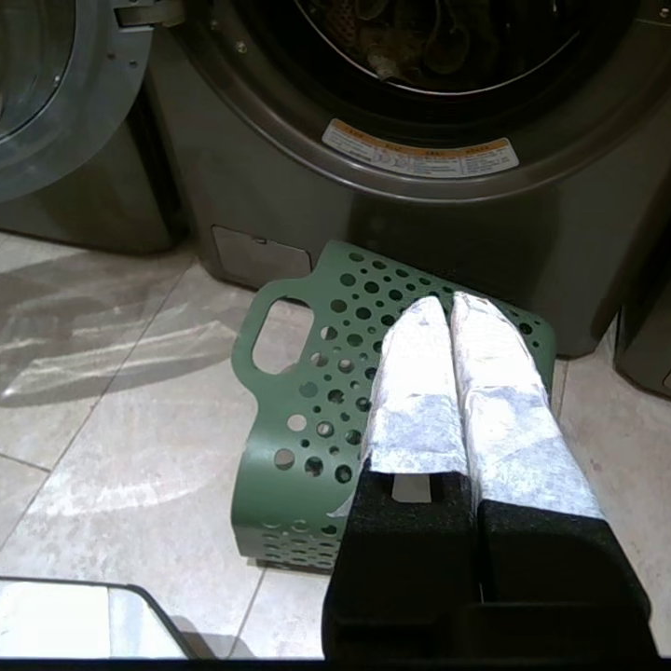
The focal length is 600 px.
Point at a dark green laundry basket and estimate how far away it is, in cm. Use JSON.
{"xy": [298, 467], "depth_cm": 60.2}
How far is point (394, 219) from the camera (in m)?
0.82
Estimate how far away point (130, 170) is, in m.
0.91
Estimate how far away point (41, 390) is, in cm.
91.4
